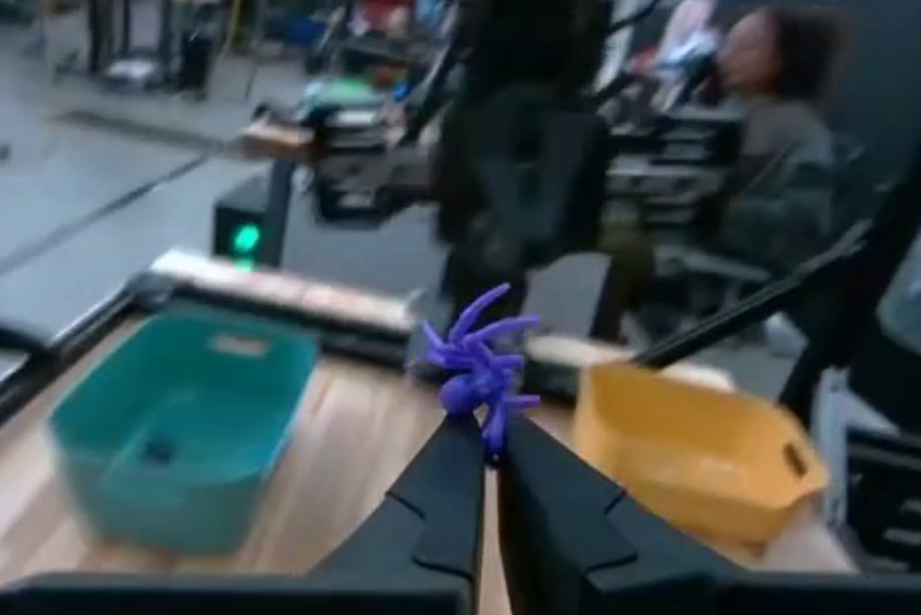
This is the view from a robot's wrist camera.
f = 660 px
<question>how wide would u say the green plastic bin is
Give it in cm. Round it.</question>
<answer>Around 16 cm</answer>
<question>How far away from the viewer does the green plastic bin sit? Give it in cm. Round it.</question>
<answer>Around 55 cm</answer>
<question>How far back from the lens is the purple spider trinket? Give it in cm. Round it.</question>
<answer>Around 11 cm</answer>
